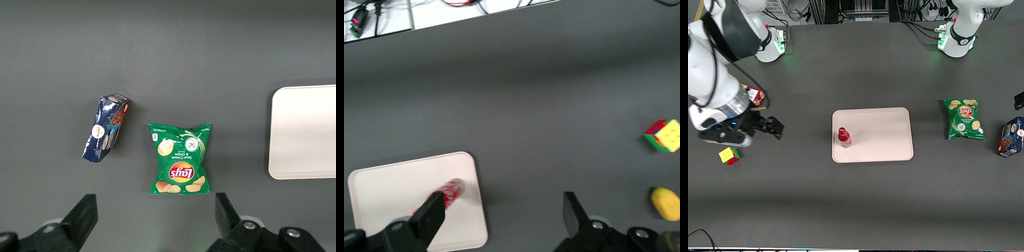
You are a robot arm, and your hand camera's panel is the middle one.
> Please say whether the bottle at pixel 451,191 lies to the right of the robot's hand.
No.
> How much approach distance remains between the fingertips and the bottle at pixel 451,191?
31.0 centimetres.
